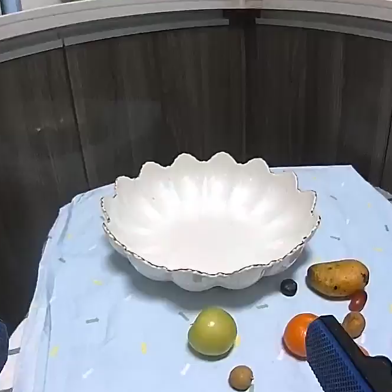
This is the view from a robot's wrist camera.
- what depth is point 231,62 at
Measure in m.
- Roughly 0.809 m from the viewpoint.
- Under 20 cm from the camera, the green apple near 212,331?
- Nope
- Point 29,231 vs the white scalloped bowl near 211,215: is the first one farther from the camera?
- Yep
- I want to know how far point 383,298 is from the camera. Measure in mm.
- 382 mm.
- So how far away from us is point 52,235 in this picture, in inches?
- Around 19.6 in.
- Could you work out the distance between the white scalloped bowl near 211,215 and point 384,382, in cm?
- Roughly 47.3 cm.
